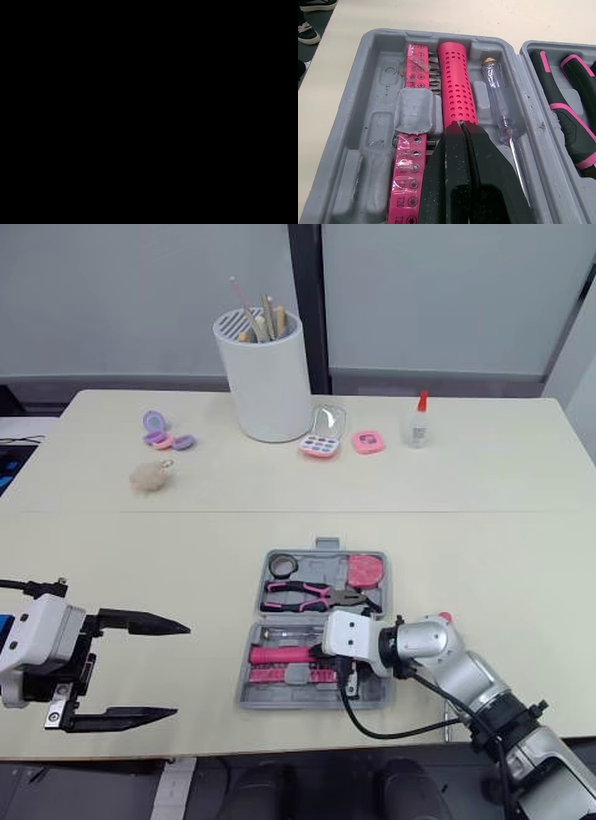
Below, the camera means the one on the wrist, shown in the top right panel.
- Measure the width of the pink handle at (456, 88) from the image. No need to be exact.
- Best guess: 2 centimeters.
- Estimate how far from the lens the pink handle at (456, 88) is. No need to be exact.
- About 12 centimeters.
